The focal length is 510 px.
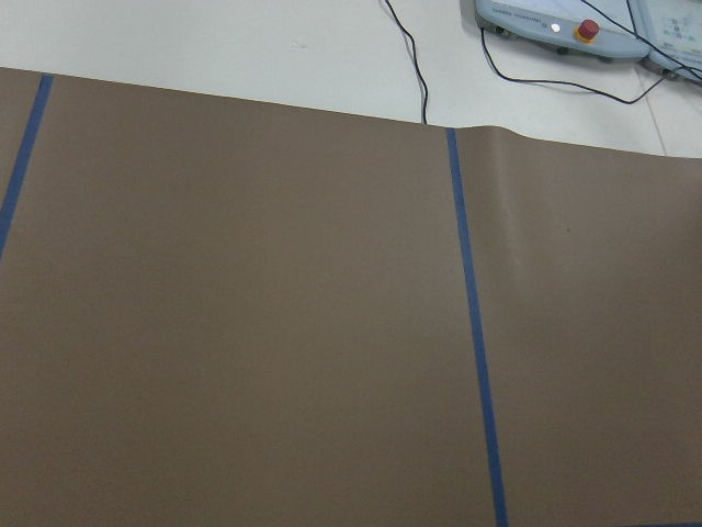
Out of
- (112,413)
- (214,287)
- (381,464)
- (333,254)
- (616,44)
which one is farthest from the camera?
(616,44)

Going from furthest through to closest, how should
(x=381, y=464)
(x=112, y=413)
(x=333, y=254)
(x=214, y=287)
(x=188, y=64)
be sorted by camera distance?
(x=188, y=64) → (x=333, y=254) → (x=214, y=287) → (x=381, y=464) → (x=112, y=413)

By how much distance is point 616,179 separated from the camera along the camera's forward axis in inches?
22.76

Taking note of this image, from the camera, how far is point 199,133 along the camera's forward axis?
0.482 m

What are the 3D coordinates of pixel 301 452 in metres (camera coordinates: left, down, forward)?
(0.038, 0.142, 0.389)

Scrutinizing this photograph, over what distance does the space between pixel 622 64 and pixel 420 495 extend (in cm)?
78.5

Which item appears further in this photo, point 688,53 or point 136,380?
point 688,53

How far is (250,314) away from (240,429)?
9.2cm

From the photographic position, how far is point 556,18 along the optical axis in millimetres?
796

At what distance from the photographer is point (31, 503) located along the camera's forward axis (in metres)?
0.339

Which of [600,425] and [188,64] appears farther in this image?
[188,64]

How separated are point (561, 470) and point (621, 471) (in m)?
0.059

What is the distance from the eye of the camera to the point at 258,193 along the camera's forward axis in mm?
471

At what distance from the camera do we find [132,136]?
18.35 inches

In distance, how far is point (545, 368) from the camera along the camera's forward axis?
1.520 ft

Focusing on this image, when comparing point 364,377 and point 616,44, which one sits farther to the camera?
point 616,44

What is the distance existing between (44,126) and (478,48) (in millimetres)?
606

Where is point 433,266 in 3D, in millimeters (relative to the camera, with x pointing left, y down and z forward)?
(-77, 0, 481)

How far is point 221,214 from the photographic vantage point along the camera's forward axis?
454 mm

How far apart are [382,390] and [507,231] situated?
8.36 inches

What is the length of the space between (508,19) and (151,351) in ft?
2.294

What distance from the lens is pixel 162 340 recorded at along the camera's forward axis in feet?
1.312

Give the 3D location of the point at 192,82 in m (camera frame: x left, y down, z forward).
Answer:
(0.197, -0.228, 0.633)
